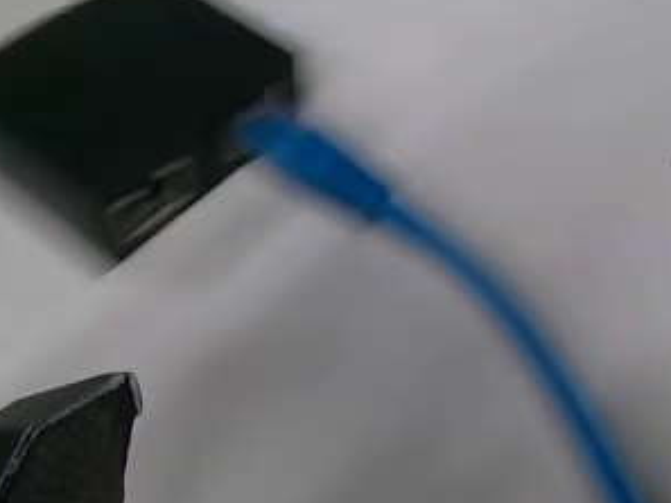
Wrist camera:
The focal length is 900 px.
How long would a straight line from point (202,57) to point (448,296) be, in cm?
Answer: 6.9 cm
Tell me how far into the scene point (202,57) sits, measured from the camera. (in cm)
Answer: 18.4 cm
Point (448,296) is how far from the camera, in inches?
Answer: 6.6 in
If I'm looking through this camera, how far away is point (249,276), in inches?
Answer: 6.8 in
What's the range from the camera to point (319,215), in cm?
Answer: 18.3 cm
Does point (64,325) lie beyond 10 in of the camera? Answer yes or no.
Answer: no
